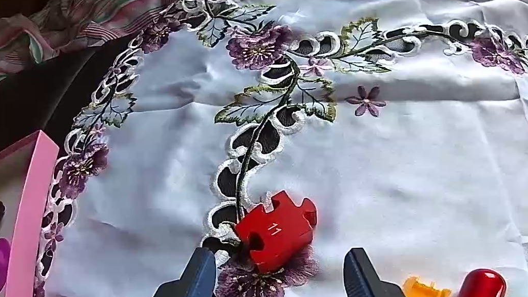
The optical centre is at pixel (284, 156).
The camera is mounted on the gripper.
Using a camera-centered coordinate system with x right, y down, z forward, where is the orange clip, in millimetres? [76, 62, 140]
